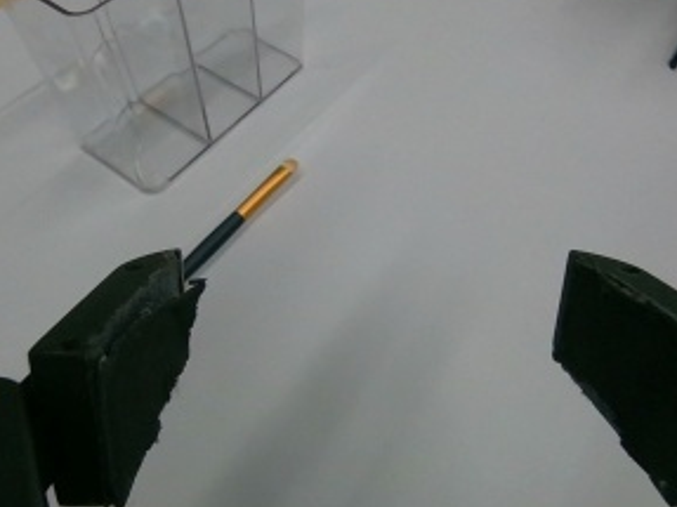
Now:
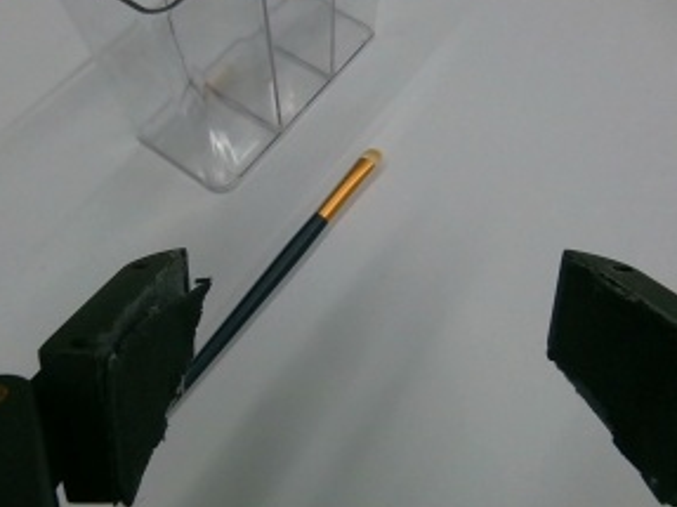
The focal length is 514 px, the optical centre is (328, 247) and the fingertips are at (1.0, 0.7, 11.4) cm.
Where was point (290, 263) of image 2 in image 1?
[207, 254]
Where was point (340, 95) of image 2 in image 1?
[268, 115]
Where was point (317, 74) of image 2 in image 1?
[247, 96]
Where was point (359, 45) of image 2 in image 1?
[288, 75]
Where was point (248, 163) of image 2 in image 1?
[179, 169]
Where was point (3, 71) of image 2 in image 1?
out of view
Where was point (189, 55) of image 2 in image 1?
[131, 78]
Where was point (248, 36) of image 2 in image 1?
[188, 68]
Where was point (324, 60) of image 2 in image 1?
[253, 84]
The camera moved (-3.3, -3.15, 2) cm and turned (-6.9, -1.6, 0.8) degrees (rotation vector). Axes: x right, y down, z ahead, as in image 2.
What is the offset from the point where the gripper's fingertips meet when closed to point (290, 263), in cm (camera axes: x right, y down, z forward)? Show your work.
Match in image 1: (207, 254)
Lens distortion: small
With the camera's turn undone = (207, 254) rotated by (6.9, 1.6, -0.8) degrees = (221, 194)
Shift in x = 221 - 290 = -69 px
Pixels from centre = 221 - 328 = -107 px
Depth = (focal length · move right - pixels from centre · move ahead) / shift = (514 · (-3.3) - (-107) · 2) / (-69) = (-1696.2 - (-214)) / (-69) = -1482.2 / (-69) = 21.5 cm
Right of the camera = (x - centre x) · depth / focal length = (290 - 328) · 21.5 / 514 = -1.6 cm
Down from the camera = (y - centre y) · depth / focal length = (263 - 247) · 21.5 / 514 = 0.7 cm
From the fingertips = (right, down, depth) - fingertips = (-1.6, 0.7, 21.5) - (1.0, 0.7, 11.4) = (-2.6, 0.0, 10.1) cm
Between the fingers? no
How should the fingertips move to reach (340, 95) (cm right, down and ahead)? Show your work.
Match in image 1: (268, 115)
Lens distortion: small
With the camera's turn undone = (268, 115) rotated by (6.9, 1.6, -0.8) degrees = (278, 48)
Shift in x = 278 - 340 = -62 px
Pixels from centre = 278 - 328 = -50 px
Depth = (focal length · move right - pixels from centre · move ahead) / shift = (514 · (-3.3) - (-50) · 2) / (-62) = (-1696.2 - (-100)) / (-62) = -1596.2 / (-62) = 25.7 cm
Right of the camera = (x - centre x) · depth / focal length = (340 - 328) · 25.7 / 514 = 0.6 cm
Down from the camera = (y - centre y) · depth / focal length = (95 - 247) · 25.7 / 514 = -7.6 cm
From the fingertips = (right, down, depth) - fingertips = (0.6, -7.6, 25.7) - (1.0, 0.7, 11.4) = (-0.4, -8.3, 14.3) cm
Between the fingers? no
